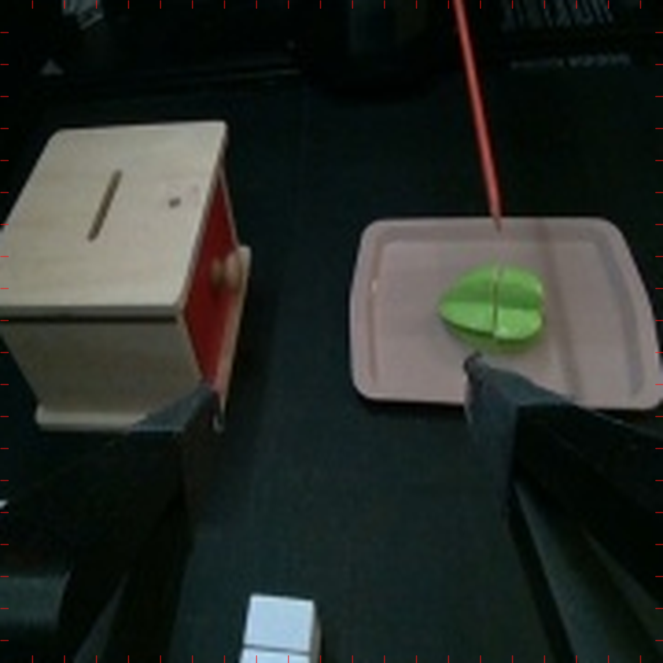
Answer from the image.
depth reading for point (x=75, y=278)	37.2 cm
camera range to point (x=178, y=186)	41.1 cm
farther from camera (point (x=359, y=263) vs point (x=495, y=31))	point (x=495, y=31)
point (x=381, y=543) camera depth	38.5 cm
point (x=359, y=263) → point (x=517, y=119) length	24.2 cm
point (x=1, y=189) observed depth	63.2 cm
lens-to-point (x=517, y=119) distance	61.9 cm
